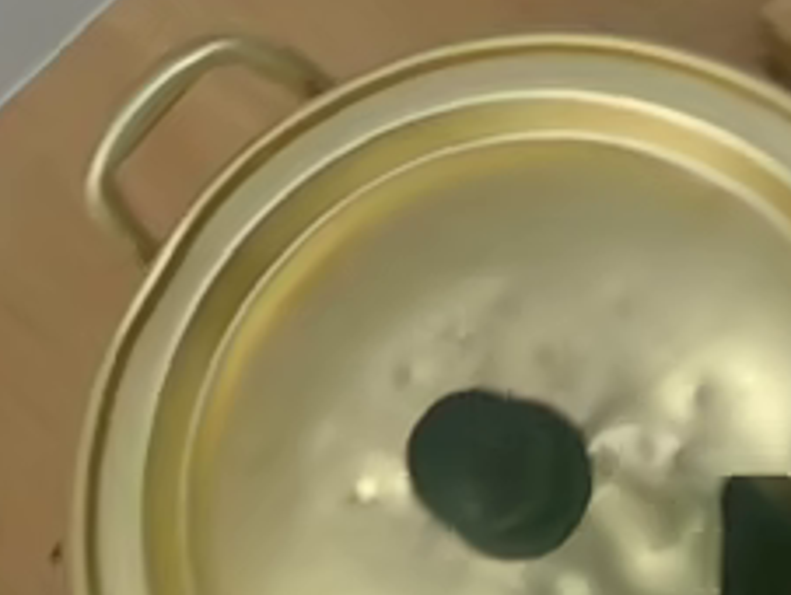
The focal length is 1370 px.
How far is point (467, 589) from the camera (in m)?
0.235
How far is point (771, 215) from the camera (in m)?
0.250
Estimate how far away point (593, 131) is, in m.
0.265
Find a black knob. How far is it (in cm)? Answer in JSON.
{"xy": [502, 467], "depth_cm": 21.5}
